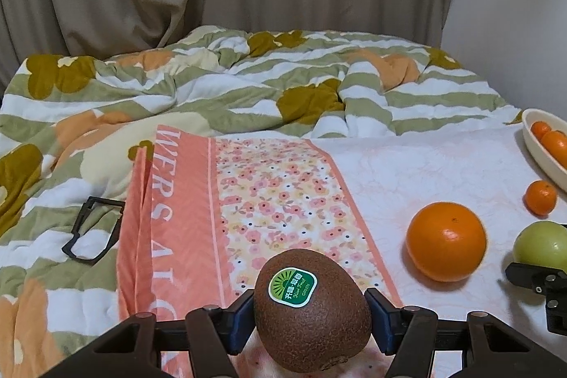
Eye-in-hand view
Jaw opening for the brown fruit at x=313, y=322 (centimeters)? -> 4.8
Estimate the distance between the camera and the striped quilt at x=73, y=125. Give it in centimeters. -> 53.8
